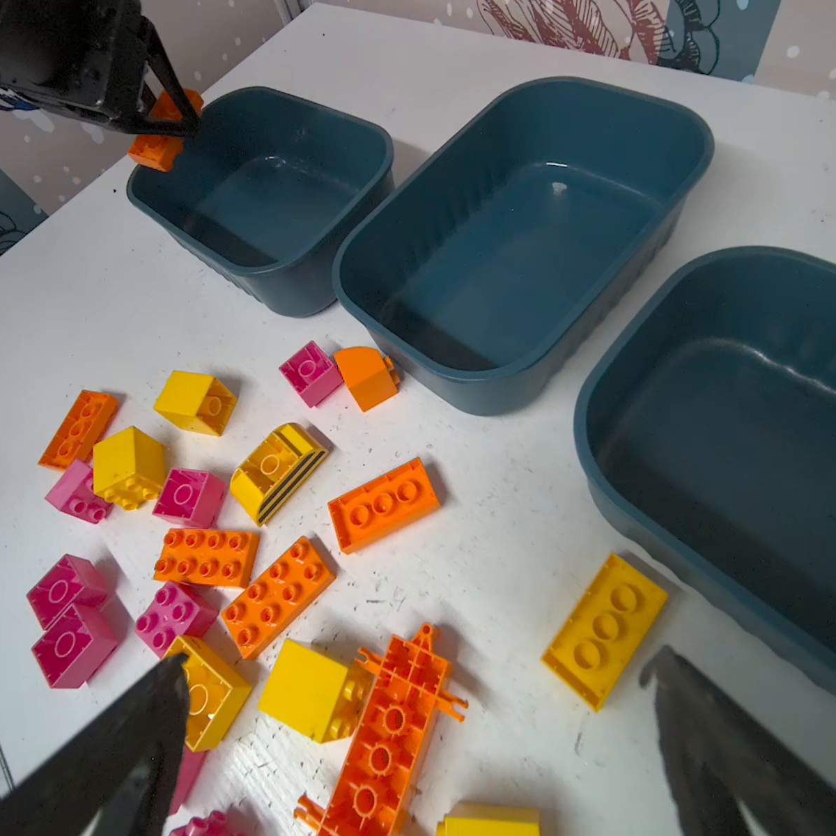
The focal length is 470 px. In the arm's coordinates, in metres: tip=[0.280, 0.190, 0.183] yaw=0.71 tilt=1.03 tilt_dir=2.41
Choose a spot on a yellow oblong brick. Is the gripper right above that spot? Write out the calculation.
Yellow oblong brick: pixel (605, 629)
Spot straight below the gripper: (493, 701)
Error right in the image ≈ 0.058 m
Error up in the image ≈ 0.028 m
Image right, in the arm's axes = (cos(yaw), sin(yaw)) = (cos(0.71), sin(0.71)) = (0.758, 0.652)
Image up, in the arm's axes = (-sin(yaw), cos(yaw)) = (-0.652, 0.758)
Move = error right × image right + error up × image up = 0.058 × (0.758, 0.652) + 0.028 × (-0.652, 0.758) = (0.026, 0.059) m
Goal = tip + move = (0.280, 0.190) + (0.026, 0.059) = (0.306, 0.249) m
Length of the move = √(0.026² + 0.059²) = 0.064 m
Lined up (within 0.02 m)? 0.064 ≥ 0.02, so no
